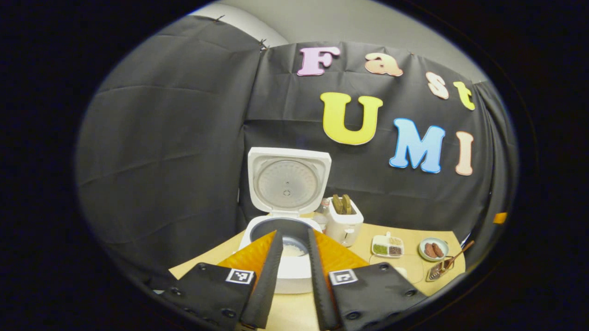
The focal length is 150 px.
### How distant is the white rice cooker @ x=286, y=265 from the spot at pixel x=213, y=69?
Around 112.5 cm, point to point.

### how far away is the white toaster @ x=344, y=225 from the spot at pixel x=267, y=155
Somewhere around 41.0 cm.

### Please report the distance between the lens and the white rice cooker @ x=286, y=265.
The camera is 25.0 cm from the white rice cooker @ x=286, y=265.

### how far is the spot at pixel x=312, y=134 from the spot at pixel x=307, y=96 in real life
Approximately 29.3 cm.

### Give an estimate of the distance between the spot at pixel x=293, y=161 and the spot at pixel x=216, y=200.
Roughly 69.7 cm in a straight line.

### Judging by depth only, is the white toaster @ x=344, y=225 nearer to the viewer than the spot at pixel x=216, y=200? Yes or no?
Yes.

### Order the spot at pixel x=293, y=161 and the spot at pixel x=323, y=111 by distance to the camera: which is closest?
The spot at pixel x=293, y=161 is closer.

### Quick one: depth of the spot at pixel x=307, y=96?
Around 85.3 cm.

